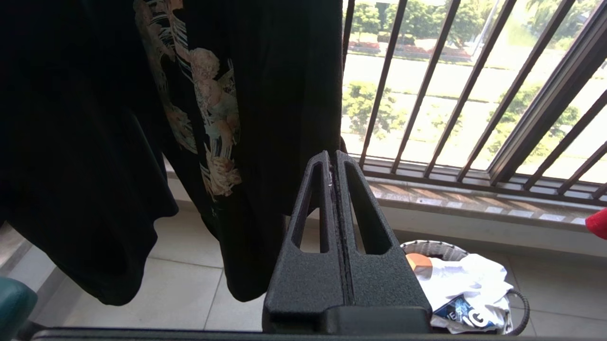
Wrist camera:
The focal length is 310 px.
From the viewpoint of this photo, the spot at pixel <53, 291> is 1.18 meters away.
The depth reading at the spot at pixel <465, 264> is 0.94 meters.
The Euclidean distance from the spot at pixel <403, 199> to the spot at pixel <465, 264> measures 0.34 meters.
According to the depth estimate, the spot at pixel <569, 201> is 1.21 meters from the camera.
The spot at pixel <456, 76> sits 0.98 meters from the camera.
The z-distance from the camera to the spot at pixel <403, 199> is 1.21 meters.
